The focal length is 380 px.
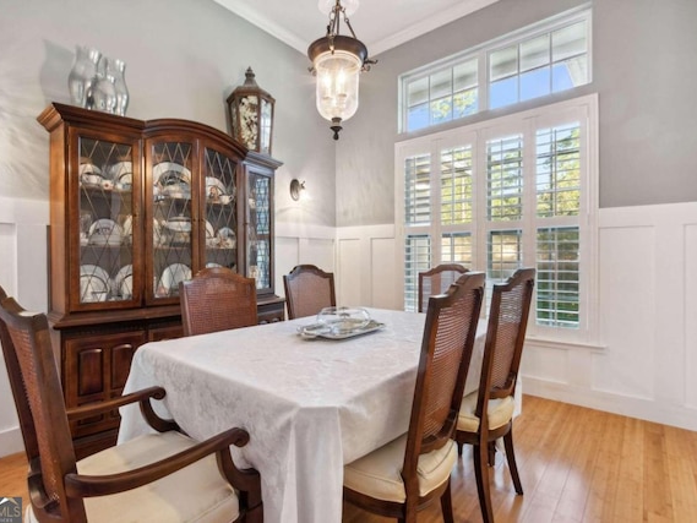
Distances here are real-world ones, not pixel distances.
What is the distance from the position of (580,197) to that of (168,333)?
118 inches

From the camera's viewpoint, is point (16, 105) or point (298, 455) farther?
point (16, 105)

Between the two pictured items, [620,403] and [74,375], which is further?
[620,403]

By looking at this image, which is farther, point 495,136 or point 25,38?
point 495,136

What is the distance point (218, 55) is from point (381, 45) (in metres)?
1.65

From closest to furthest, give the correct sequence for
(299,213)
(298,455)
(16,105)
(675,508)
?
(298,455), (675,508), (16,105), (299,213)

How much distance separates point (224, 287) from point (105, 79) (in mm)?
1480

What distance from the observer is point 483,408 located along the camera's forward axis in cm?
148

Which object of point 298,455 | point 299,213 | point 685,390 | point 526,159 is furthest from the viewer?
point 299,213

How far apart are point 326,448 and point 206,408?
0.48m

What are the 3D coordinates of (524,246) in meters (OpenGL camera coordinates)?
(1.39, 0.12, -3.04)

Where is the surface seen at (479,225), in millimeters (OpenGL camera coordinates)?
(1112, 302, -3256)

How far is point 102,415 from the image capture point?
6.92ft

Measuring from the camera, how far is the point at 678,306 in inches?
98.2

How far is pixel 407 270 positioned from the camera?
3.71 meters

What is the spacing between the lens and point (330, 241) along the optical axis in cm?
423

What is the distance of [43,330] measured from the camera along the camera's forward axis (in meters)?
0.76

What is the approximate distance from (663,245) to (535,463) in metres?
1.65

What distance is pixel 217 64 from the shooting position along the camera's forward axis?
10.2ft

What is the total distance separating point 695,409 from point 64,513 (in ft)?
10.7

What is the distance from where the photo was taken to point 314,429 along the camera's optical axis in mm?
909

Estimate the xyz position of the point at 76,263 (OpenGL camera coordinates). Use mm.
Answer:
(-1509, -14, -2040)

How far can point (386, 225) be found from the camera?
386cm
